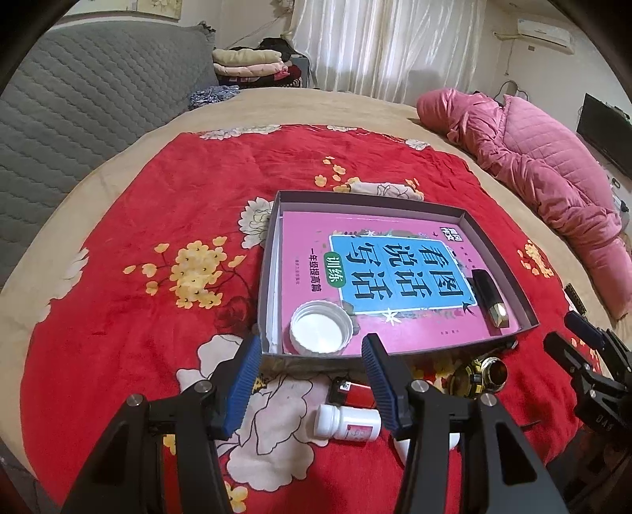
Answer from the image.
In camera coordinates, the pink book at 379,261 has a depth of 27.3 centimeters.
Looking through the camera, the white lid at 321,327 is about 20.1 centimeters away.
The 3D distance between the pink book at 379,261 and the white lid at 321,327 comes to 11.7 centimeters.
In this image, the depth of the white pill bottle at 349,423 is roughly 14.7 centimeters.
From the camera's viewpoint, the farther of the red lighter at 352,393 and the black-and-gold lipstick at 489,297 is the black-and-gold lipstick.
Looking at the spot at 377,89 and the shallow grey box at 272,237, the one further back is the spot at 377,89.
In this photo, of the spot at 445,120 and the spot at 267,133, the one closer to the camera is the spot at 267,133.
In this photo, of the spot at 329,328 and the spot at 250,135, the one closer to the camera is the spot at 329,328.
